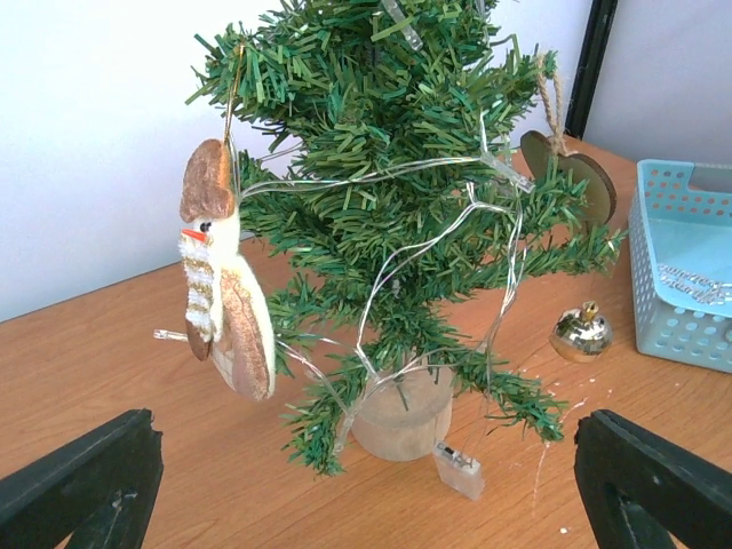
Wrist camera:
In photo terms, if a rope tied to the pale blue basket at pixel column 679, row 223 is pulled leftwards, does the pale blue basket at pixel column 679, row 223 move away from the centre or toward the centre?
toward the centre

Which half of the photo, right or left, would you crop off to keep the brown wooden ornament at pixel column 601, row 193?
left

